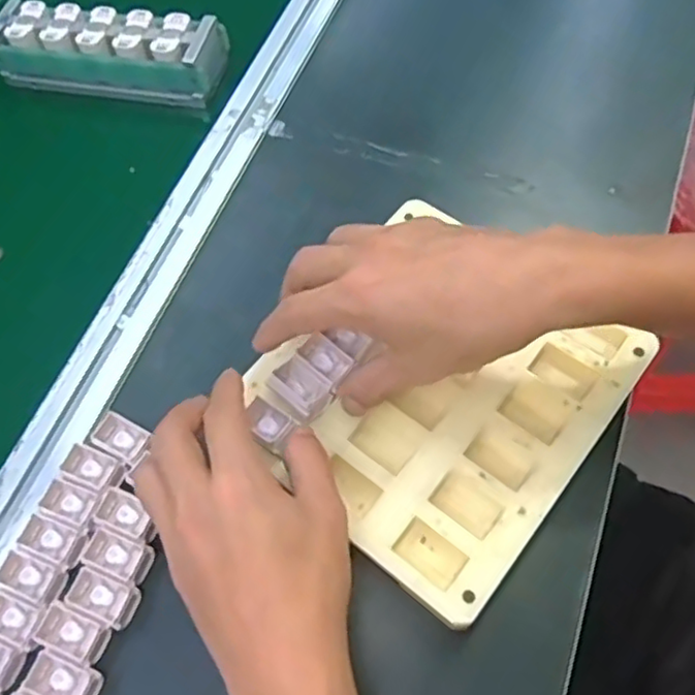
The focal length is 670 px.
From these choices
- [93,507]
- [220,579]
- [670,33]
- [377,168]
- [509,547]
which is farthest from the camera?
[670,33]

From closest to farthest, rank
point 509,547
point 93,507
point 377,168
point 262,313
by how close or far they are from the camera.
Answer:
point 509,547 < point 93,507 < point 262,313 < point 377,168

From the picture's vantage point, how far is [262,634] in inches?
10.57

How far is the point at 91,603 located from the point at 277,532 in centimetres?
14.4

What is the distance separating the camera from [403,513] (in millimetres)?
352

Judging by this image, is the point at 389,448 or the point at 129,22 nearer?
the point at 389,448

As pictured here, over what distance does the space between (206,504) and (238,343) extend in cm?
16.4

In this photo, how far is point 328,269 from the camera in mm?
341

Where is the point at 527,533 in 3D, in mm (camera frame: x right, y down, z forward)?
(92, 95, 345)

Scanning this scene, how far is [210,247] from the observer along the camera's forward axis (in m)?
0.47

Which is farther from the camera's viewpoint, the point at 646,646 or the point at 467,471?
the point at 646,646

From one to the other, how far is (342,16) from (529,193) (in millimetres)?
244

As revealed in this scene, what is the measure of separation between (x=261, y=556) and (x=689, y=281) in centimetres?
21.8

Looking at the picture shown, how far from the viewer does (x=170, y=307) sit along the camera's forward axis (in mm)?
457

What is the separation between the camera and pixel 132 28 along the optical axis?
1.764 ft

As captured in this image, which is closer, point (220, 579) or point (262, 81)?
point (220, 579)

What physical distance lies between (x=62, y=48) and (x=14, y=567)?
406mm

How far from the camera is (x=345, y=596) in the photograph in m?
0.29

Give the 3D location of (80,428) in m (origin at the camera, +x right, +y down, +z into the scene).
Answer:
(-0.165, 0.050, 0.412)

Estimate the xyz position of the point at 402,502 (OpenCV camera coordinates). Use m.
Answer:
(0.029, 0.082, 0.355)

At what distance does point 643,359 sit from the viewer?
0.38 meters

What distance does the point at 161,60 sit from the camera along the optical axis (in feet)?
1.72

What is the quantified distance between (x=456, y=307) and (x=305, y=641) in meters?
0.15
